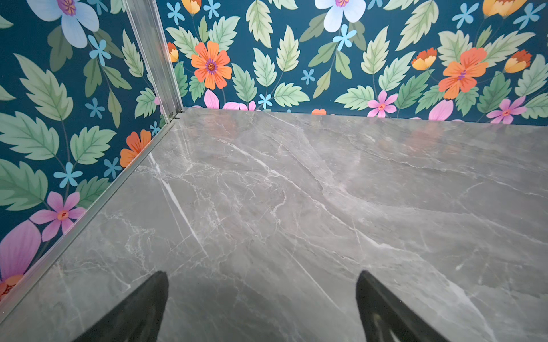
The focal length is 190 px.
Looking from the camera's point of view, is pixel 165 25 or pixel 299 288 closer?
pixel 299 288

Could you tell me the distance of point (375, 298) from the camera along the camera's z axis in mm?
80

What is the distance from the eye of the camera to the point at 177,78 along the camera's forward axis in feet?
1.440

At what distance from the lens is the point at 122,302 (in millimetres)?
70

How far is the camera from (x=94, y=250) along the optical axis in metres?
0.193

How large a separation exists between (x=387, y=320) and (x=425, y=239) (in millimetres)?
174

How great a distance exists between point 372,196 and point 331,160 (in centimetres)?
7.7

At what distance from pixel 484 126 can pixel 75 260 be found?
25.72 inches

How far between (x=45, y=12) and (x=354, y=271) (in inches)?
17.17

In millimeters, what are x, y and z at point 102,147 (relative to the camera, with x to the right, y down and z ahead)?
(-266, -34, 306)

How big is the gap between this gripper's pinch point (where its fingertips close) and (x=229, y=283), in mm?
94

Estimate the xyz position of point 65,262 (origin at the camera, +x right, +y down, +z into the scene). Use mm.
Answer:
(-196, 84, 184)

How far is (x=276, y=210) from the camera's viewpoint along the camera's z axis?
22.6 cm

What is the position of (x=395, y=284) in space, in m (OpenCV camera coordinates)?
(0.113, 0.096, 0.170)

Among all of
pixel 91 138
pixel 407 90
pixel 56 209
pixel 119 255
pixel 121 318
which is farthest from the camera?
pixel 407 90

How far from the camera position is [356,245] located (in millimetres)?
196

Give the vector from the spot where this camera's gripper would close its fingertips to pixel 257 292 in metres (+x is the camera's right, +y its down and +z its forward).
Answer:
(-0.009, 0.049, 0.070)

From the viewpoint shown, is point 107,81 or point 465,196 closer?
point 465,196

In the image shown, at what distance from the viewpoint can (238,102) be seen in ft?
1.493

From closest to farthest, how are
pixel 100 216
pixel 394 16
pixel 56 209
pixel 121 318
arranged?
pixel 121 318
pixel 100 216
pixel 56 209
pixel 394 16

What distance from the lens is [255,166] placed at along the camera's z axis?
11.10 inches

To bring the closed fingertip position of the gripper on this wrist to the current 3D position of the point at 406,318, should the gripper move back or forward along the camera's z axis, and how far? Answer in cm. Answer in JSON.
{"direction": "back", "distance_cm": 2.9}

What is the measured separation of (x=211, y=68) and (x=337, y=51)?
26.5cm

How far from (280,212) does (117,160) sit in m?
0.301

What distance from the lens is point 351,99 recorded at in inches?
16.66

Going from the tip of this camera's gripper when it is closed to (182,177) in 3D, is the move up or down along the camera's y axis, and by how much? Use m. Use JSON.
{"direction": "up", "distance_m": 0.041}

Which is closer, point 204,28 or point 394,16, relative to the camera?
point 394,16
